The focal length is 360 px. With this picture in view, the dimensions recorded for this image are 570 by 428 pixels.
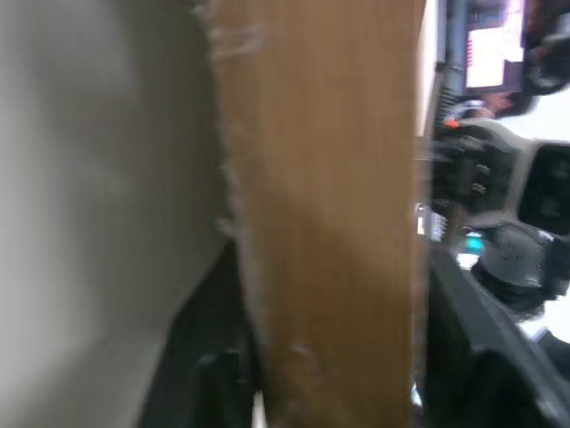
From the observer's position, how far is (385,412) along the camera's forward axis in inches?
2.43

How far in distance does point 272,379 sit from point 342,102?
0.048m

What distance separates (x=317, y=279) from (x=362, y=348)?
0.014m

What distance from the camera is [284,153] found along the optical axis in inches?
2.20

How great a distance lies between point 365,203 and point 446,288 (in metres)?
0.026

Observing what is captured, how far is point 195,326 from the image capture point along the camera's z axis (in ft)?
0.197

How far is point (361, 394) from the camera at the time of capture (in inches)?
2.39

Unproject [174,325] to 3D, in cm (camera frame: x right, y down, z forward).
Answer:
(-1.9, 1.9, 6.2)

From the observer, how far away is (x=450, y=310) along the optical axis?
0.208ft

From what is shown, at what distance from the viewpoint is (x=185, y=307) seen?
65mm

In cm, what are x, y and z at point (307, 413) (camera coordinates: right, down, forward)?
(0.4, 3.5, 6.2)

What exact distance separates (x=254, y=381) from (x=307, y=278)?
0.072ft

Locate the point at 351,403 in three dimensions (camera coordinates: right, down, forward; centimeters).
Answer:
(1.1, 3.3, 6.1)

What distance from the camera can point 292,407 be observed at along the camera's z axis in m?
0.063

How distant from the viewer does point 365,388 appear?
0.198 ft

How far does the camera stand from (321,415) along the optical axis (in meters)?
0.062
